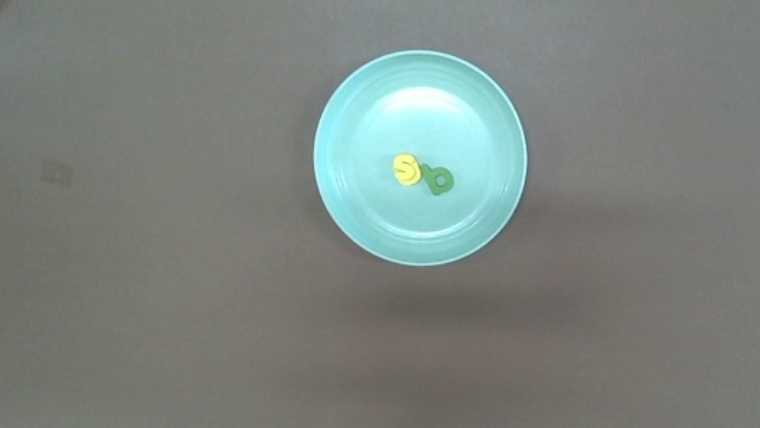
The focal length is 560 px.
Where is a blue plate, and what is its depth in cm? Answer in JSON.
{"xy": [420, 152], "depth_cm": 53.5}
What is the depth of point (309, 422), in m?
0.623
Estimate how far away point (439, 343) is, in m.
0.594
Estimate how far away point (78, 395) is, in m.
0.619
